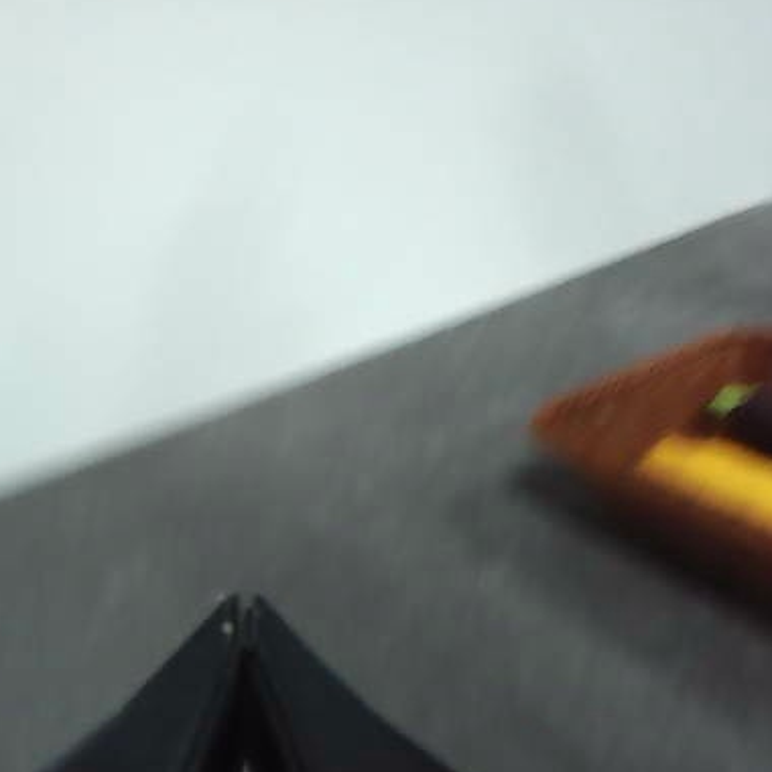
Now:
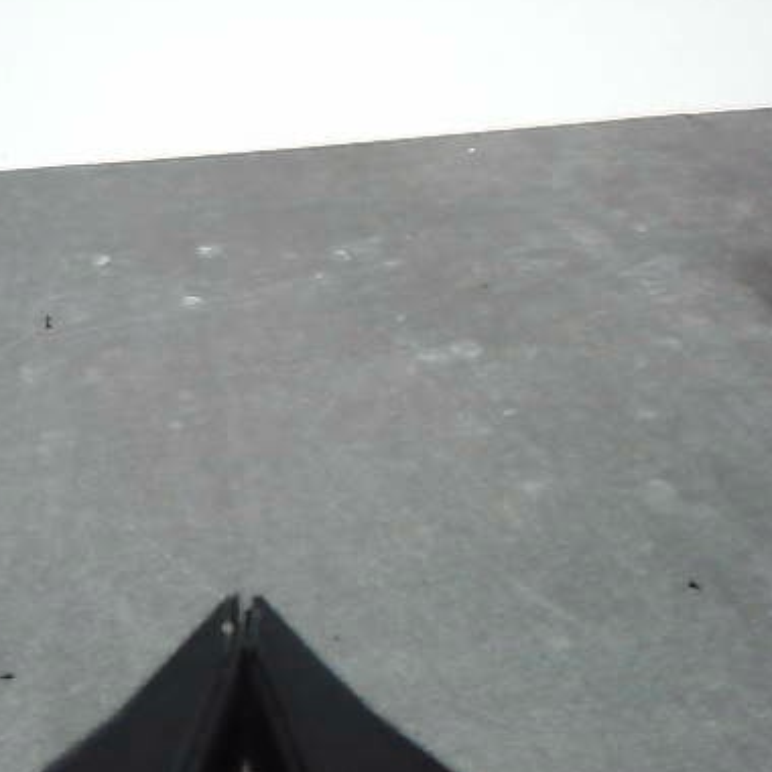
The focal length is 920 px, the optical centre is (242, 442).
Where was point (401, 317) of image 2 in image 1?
hidden
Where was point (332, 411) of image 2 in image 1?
out of view
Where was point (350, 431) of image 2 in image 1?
out of view
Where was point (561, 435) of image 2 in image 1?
out of view
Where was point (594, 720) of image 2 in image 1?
out of view
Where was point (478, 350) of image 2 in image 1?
hidden
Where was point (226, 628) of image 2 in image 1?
on the gripper
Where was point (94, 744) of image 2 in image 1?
on the gripper
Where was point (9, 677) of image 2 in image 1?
out of view
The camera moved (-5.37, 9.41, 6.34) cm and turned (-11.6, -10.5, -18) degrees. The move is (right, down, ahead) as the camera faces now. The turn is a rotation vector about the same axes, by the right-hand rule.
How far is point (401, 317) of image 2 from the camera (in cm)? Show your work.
In image 1: hidden, so can't triangulate
Estimated depth ≈ 46.8 cm
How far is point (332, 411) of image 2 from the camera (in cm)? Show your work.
In image 1: out of view, so can't triangulate
Estimated depth ≈ 39.3 cm
